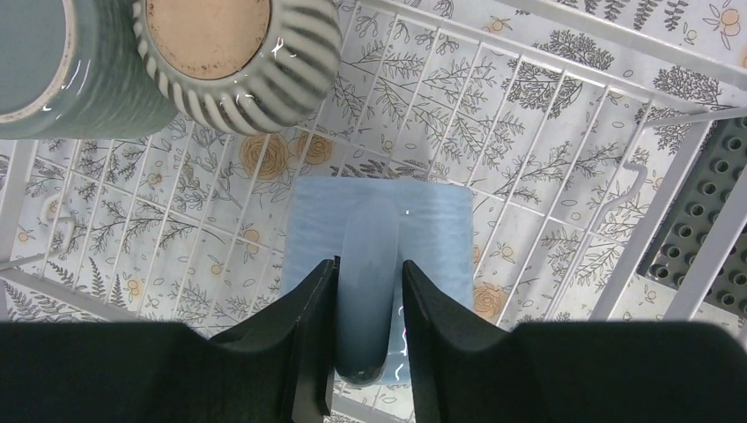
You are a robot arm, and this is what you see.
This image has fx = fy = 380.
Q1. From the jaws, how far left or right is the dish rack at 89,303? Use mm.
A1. left 225 millimetres

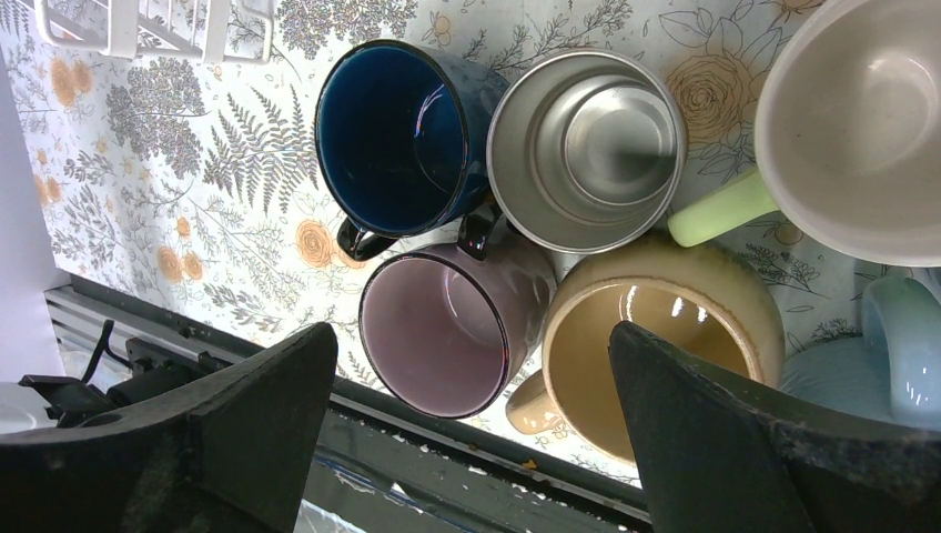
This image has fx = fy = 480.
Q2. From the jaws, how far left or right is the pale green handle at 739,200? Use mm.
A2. right 90 millimetres

